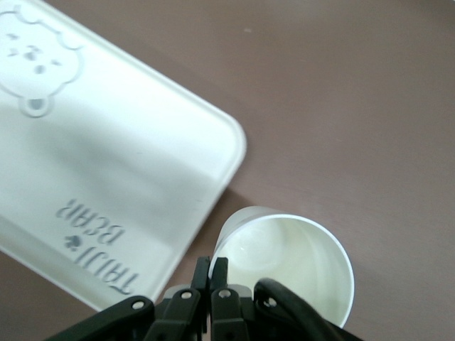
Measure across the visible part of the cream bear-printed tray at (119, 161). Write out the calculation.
True size ≈ 22.7 cm
Edge pixels: (13, 257), (134, 58)
Apparent size = √((134 - 13)² + (257 - 58)²) = 233 px
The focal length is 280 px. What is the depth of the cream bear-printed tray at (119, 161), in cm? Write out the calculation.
Distance = focal length × true size / apparent size = 280 × 22.7 / 233 = 27.3 cm
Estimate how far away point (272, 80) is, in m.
0.28
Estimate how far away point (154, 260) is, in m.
0.27
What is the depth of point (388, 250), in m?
0.27
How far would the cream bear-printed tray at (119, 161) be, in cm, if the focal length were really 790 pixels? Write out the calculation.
Distance = focal length × true size / apparent size = 790 × 22.7 / 233 = 77.0 cm
